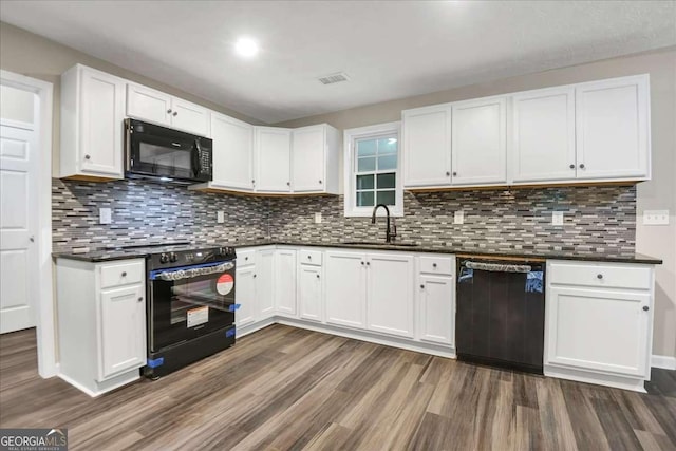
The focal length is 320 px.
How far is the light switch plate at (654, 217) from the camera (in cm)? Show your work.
Edge pixels: (642, 218), (669, 217)
Real size ≈ 20.7 cm
Size in pixels = √((669 - 642)² + (218 - 217)²) = 27 px
Distance = focal length × real size / size in pixels = 320 × 20.7 / 27 = 245.3 cm
